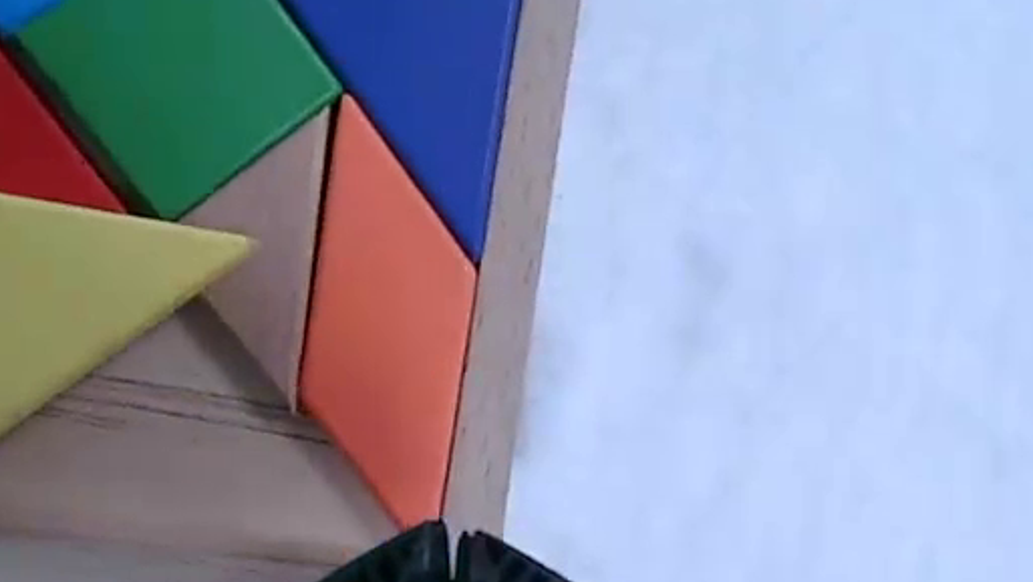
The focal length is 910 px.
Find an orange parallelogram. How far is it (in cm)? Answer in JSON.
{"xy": [389, 337], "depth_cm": 15.7}
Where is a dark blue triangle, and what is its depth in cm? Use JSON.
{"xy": [411, 57], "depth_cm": 15.3}
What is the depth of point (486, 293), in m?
0.159
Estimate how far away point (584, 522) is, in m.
0.168
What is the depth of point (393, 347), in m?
0.158
